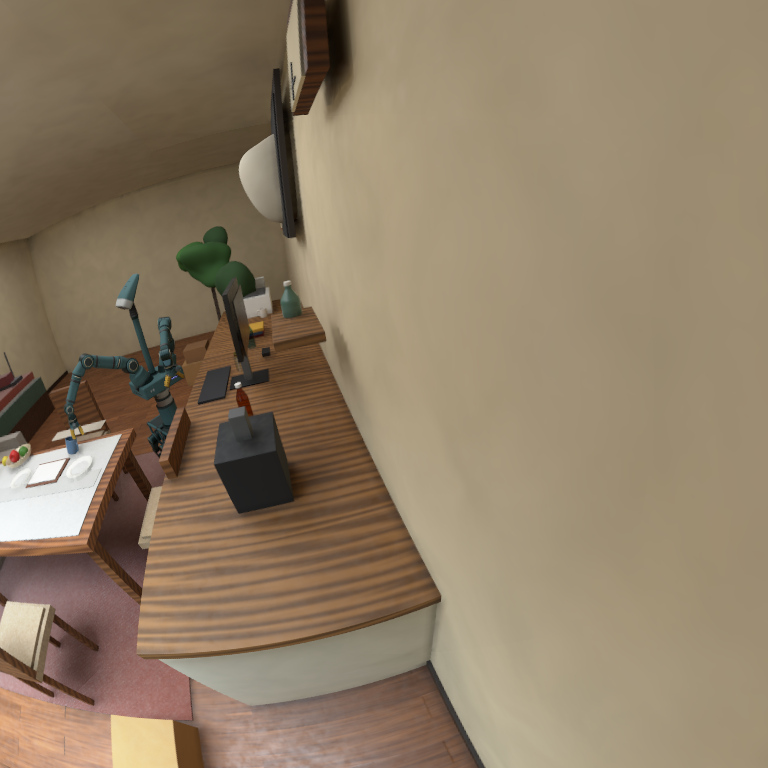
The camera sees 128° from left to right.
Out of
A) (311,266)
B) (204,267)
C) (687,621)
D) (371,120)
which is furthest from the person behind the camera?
(204,267)

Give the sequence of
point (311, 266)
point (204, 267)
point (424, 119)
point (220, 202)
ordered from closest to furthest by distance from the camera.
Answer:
point (424, 119) < point (311, 266) < point (204, 267) < point (220, 202)

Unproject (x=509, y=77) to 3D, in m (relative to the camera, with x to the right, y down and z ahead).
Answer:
(0.115, -0.281, 0.211)

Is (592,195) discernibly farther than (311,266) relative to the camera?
No

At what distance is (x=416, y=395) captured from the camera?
682 millimetres

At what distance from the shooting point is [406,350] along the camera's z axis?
679mm

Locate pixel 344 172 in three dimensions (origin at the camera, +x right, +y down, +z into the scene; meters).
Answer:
(-0.108, -0.577, 0.812)

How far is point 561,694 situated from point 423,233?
0.73 m

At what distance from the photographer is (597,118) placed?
0.16 m

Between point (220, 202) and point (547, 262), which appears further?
point (220, 202)

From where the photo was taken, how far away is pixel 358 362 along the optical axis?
1.19 metres

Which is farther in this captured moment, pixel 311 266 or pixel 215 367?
pixel 215 367

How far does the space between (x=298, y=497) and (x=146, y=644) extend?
770mm

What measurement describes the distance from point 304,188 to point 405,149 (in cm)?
146.5

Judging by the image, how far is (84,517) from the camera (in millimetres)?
1162

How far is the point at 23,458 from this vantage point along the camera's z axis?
147.2 cm

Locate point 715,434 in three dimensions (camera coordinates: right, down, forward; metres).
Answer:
(0.206, 0.031, 0.141)

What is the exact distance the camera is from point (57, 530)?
105.7cm

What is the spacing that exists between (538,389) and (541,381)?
0.035 ft

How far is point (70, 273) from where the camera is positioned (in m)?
4.49

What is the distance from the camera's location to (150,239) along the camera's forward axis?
4926 millimetres

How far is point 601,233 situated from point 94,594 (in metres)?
2.92

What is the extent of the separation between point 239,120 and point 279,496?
381.0cm
